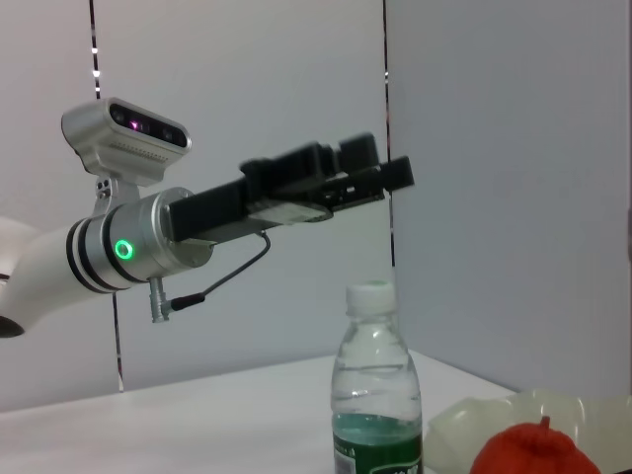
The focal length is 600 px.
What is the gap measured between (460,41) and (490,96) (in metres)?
0.090

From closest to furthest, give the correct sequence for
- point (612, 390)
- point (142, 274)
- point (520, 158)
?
point (142, 274)
point (612, 390)
point (520, 158)

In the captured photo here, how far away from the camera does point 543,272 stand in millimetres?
651

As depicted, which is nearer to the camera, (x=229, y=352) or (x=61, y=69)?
(x=61, y=69)

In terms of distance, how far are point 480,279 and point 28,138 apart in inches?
22.72

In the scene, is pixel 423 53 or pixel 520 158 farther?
pixel 423 53

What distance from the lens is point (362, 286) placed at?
388 millimetres

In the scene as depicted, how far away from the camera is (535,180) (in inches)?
25.60

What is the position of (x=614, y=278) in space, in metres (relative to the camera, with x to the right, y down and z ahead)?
(0.277, 0.038, 0.572)

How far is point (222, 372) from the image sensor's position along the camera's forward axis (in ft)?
2.733

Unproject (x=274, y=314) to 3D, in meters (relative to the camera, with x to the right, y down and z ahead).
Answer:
(-0.069, 0.109, 0.856)

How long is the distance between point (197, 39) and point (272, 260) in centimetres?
31.3

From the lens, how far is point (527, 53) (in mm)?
646

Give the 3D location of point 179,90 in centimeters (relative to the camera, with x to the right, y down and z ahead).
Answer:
(-18.8, -19.5, 78.9)

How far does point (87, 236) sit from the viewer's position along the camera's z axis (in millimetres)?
412

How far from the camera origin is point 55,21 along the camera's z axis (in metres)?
0.732

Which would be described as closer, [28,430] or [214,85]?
[28,430]

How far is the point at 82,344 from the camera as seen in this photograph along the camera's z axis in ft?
2.504

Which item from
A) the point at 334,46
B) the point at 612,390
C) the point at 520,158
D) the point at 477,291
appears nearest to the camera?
the point at 612,390

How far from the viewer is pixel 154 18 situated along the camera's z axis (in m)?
0.773

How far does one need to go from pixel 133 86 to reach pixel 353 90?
0.307m

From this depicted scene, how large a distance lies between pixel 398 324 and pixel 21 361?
52.1 centimetres

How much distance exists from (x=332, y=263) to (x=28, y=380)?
1.393ft
